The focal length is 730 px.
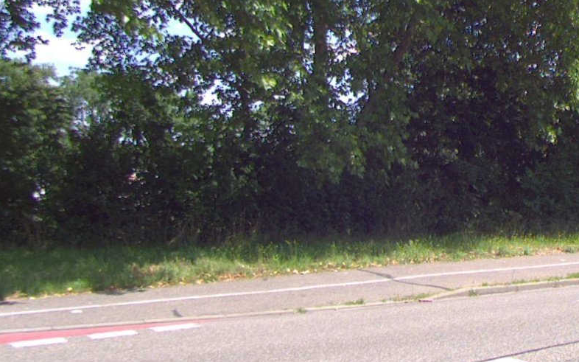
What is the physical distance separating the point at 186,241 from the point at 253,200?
8.67 ft

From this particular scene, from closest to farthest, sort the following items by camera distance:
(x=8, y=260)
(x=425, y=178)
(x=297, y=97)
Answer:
(x=8, y=260), (x=297, y=97), (x=425, y=178)

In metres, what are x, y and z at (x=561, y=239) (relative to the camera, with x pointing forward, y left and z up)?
(18.67, -7.24, -1.51)

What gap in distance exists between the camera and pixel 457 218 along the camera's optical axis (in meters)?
21.2

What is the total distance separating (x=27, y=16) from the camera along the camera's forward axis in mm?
22482

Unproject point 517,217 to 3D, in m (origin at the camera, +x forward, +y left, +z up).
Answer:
(21.43, -6.92, -1.07)

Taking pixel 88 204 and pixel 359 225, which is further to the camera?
pixel 359 225

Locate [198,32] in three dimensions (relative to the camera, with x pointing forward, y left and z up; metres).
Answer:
(19.17, 2.25, 3.61)

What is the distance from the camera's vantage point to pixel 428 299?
10.5 meters

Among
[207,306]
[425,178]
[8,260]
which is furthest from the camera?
[425,178]

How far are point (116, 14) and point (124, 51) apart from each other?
15.5 metres

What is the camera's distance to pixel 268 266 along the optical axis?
12857 mm

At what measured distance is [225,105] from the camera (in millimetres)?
27899

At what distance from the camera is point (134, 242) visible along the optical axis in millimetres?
17284

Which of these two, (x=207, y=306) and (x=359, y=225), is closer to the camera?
(x=207, y=306)

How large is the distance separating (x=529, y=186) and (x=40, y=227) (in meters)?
14.8

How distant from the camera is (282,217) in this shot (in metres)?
19.6

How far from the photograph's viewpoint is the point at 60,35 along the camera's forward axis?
2277 centimetres

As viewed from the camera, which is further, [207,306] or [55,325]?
[207,306]

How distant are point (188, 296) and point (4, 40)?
15.3 metres

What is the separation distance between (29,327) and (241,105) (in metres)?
14.8

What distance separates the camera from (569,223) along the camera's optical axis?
74.6 ft

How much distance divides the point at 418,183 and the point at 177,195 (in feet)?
24.6
